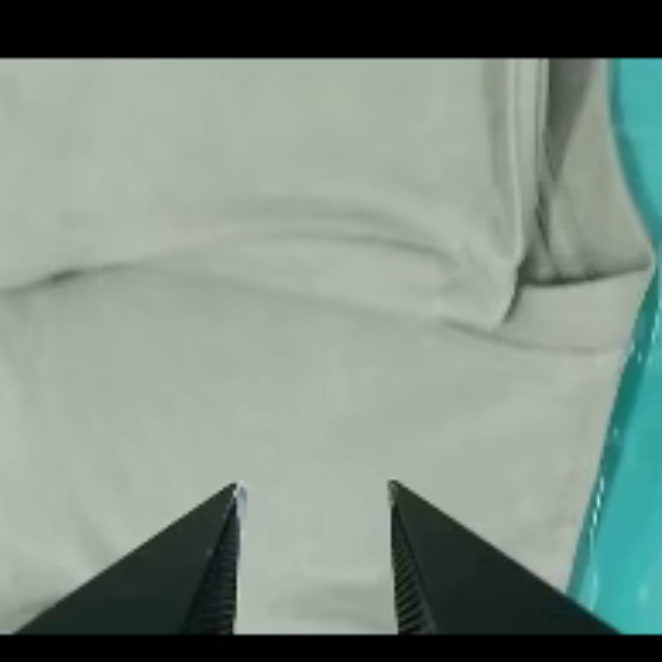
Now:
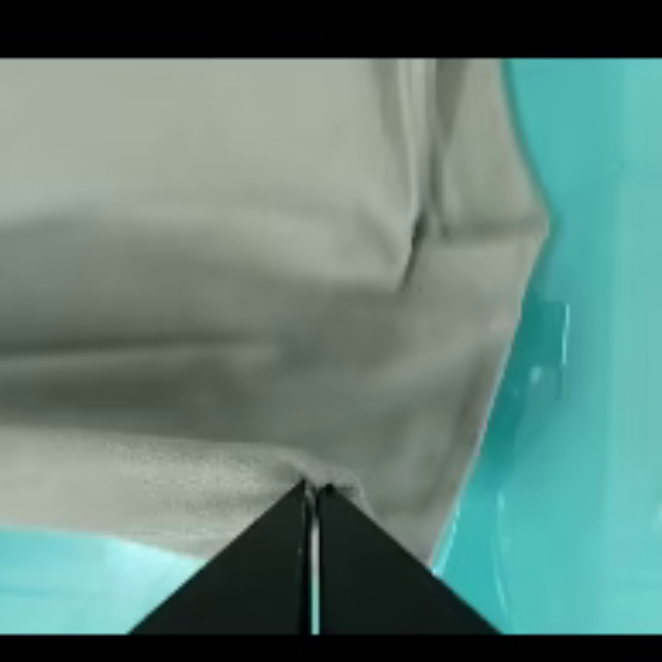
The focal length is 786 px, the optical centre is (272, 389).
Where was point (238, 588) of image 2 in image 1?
on the gripper
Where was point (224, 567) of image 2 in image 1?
on the gripper
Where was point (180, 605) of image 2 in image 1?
on the gripper
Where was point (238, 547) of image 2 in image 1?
on the gripper
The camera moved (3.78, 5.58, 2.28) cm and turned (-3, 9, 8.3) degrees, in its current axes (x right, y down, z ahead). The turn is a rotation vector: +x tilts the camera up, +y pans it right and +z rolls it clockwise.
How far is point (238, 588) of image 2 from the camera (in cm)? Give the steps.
Match in image 1: it moves with the camera, so can't triangulate
Depth by eye ≈ 11.7 cm
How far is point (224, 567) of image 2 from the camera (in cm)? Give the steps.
Match in image 1: it moves with the camera, so can't triangulate
Depth by eye ≈ 12.4 cm
